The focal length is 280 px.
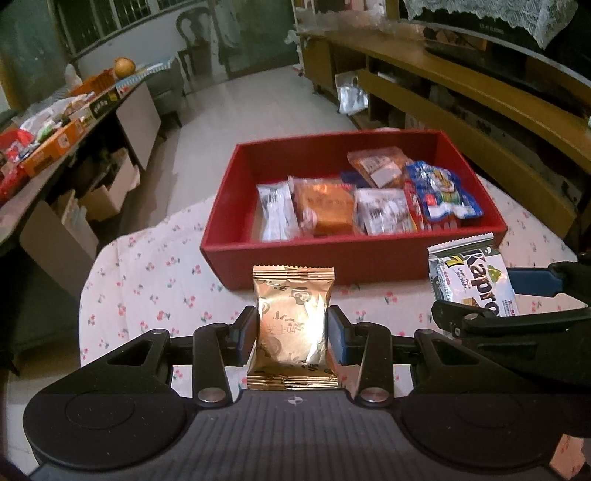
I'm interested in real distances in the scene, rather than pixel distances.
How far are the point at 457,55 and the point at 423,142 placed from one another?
0.42 m

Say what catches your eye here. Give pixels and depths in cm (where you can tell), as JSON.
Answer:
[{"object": "long wooden TV cabinet", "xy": [461, 96]}, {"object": "cherry-print cloth", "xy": [147, 281], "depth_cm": 30.6}]

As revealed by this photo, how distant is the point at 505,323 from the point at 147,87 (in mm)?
1598

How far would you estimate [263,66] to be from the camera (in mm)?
2171

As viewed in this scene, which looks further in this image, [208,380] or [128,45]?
[128,45]

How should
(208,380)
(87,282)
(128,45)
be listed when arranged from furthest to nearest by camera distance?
(128,45) → (87,282) → (208,380)

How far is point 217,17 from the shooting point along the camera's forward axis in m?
1.74

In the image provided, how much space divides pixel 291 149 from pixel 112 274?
11.66 inches

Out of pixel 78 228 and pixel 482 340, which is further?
pixel 78 228

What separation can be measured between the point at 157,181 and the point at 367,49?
0.94 metres

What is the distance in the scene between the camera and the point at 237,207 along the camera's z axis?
0.32 metres

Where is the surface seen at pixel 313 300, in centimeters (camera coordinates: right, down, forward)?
(1.2, 3.0, 16.0)

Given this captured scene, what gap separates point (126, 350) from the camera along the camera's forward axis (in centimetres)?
7.6

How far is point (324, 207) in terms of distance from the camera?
0.791ft

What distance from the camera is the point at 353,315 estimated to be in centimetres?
24.9

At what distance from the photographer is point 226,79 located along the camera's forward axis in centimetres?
212.3

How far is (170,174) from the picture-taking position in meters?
1.07

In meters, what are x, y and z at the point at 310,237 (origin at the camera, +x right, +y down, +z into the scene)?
(0.013, -0.010, 0.225)
